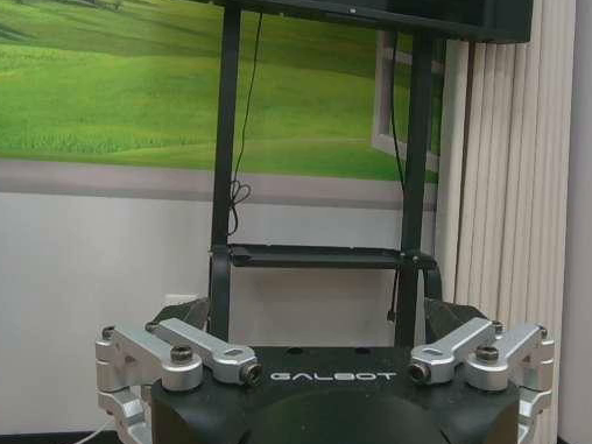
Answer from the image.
camera range to the surface at (1, 325) (m): 1.172
the surface at (385, 195) camera depth (m): 1.336
depth at the surface at (357, 156) (m): 1.308
the surface at (583, 65) depth estimate (m): 1.271
